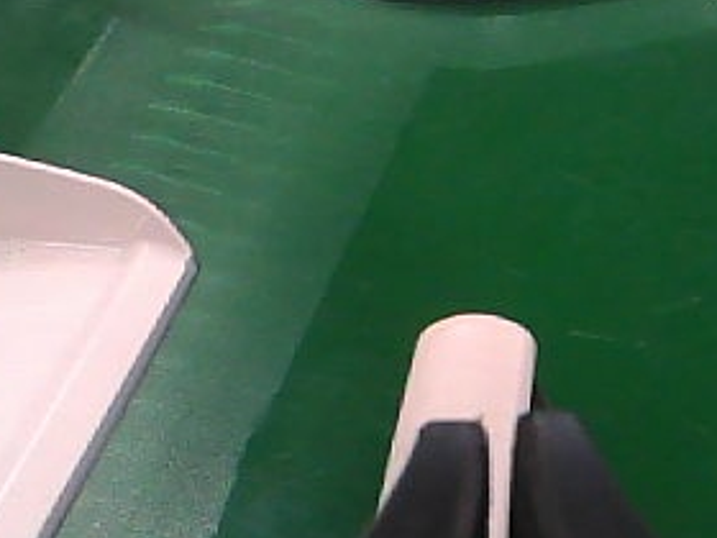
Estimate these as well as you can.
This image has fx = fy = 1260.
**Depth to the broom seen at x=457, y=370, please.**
37.4 cm

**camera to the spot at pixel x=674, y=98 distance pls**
52.8 cm

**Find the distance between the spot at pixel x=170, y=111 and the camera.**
56.1 cm

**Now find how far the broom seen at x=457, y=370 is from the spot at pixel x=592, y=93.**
20.7 cm

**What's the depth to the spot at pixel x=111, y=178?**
53.6 cm

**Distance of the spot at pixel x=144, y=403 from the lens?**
45.4 cm

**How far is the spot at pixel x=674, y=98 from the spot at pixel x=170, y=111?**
21.8 cm

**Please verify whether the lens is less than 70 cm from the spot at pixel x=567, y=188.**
Yes

